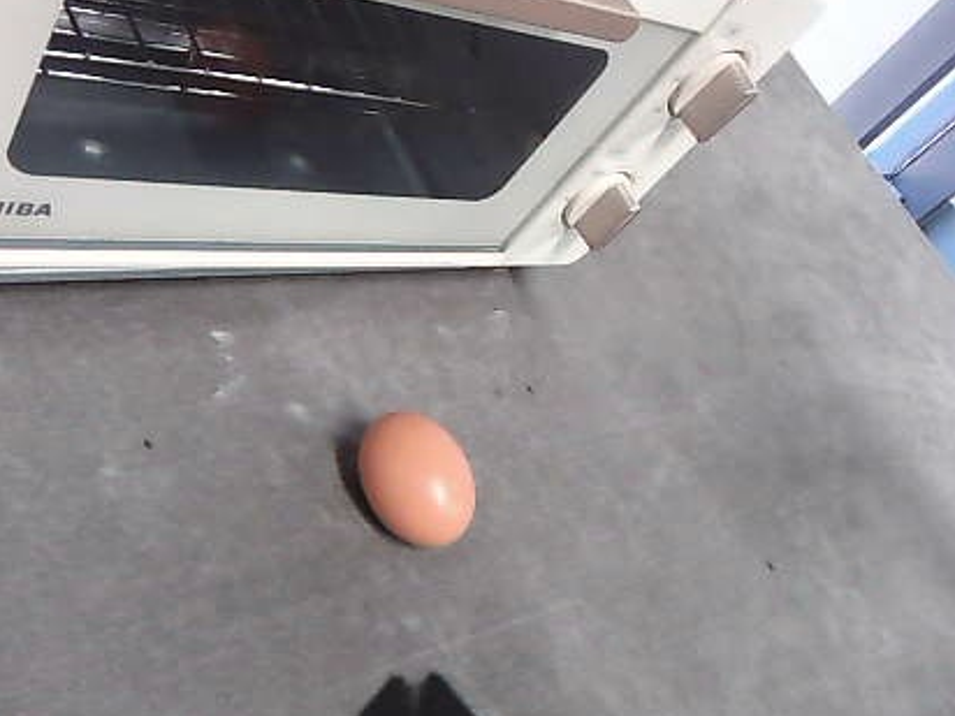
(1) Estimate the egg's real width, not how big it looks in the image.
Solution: 2 inches
